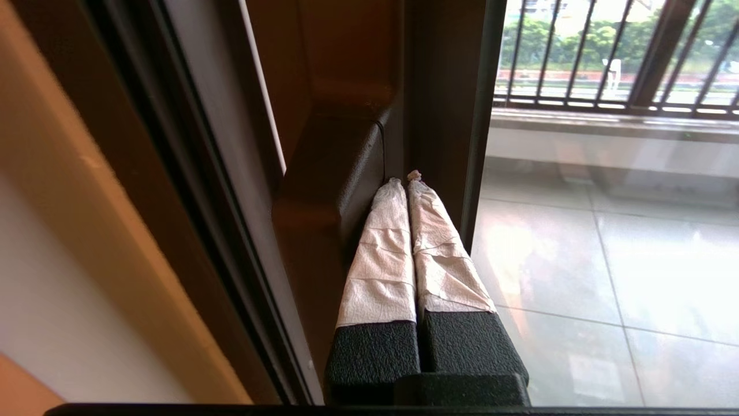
Query: Camera-to-spot at pixel x=711, y=262 range?
(A) 1.04 meters
(B) 1.50 meters
(C) 0.72 meters
(D) 0.50 meters
Result: (B)
Query: Guess how far the spot at pixel x=636, y=303 is from the lens.
(A) 1.37 meters
(B) 2.86 meters
(C) 0.31 meters
(D) 0.65 meters
Result: (A)
Query: Measure how far the spot at pixel x=711, y=262 and the spot at pixel x=543, y=148 are from each other.
(A) 0.87 meters
(B) 1.23 meters
(C) 0.61 meters
Result: (A)
